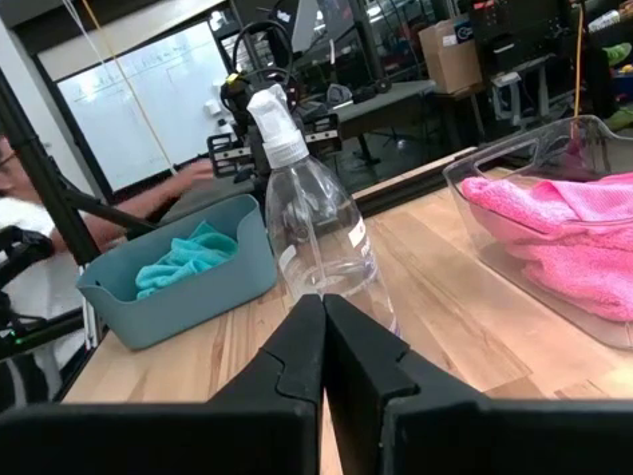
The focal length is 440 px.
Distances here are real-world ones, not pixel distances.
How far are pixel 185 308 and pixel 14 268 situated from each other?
1.357 ft

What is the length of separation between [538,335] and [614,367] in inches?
2.32

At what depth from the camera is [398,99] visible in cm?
110.3

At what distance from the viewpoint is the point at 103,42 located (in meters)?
3.36

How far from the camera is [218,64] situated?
338.5 centimetres

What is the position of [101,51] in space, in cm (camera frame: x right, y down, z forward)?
(-173.5, -149.7, 335.9)

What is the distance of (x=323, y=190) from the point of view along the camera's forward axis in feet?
1.12

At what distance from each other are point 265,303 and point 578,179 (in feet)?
1.49

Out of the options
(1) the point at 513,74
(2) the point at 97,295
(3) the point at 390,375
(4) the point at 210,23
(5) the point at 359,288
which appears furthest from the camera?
(4) the point at 210,23

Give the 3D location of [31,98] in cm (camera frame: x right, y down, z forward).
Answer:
(-221.0, -108.0, 319.0)

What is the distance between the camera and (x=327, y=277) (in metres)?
0.35

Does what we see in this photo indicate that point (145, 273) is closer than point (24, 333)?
Yes

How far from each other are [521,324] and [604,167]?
33.1 cm

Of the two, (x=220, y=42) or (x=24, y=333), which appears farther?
(x=220, y=42)

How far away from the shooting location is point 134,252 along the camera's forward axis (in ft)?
2.31

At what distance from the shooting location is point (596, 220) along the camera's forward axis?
385mm

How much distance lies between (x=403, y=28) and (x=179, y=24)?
5.870 ft

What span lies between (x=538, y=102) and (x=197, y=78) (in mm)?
2444

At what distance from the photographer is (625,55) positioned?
352.9cm

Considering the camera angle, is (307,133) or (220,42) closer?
(307,133)

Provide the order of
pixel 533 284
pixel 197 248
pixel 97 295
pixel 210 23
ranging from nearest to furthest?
1. pixel 533 284
2. pixel 97 295
3. pixel 197 248
4. pixel 210 23

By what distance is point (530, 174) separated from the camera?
0.68m

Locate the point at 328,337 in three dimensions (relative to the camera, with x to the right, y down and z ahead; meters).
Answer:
(0.002, 0.020, 0.087)
